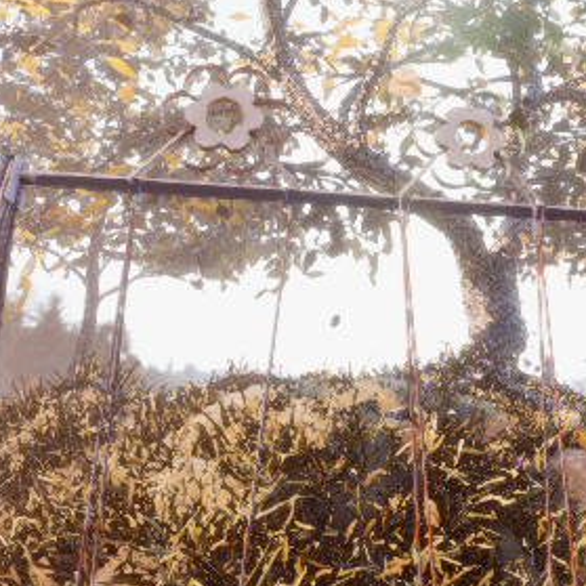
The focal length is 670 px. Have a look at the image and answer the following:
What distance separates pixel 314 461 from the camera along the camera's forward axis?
12095mm

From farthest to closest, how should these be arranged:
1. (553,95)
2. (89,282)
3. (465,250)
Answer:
(89,282), (553,95), (465,250)

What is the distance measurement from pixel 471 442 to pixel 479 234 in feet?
27.0

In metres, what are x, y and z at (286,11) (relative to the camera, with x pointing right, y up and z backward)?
(-0.22, 8.46, -19.29)

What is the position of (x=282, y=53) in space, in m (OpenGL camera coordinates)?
(-0.31, 6.97, -18.89)

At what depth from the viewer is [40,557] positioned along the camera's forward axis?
49.8 feet

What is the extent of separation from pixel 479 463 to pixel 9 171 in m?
10.1

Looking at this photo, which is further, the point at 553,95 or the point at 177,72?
the point at 177,72

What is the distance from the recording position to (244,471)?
13263 millimetres

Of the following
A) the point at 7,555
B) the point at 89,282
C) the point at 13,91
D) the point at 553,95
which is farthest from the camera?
the point at 89,282

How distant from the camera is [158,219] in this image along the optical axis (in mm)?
40911

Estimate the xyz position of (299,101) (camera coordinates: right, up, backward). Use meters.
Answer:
(0.19, 5.38, -18.38)

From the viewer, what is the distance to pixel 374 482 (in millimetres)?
12546

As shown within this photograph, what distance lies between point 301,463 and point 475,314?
11169mm

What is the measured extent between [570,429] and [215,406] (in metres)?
8.70

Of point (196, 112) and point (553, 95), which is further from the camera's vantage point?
point (553, 95)

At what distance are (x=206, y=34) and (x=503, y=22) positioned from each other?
8.91 m

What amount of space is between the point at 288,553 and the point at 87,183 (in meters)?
7.90

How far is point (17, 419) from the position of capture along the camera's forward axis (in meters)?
21.4

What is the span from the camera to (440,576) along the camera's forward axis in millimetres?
11460

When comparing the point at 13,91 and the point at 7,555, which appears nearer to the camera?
the point at 7,555

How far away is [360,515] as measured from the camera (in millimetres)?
12230

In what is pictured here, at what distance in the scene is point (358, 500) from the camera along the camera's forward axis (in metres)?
11.9
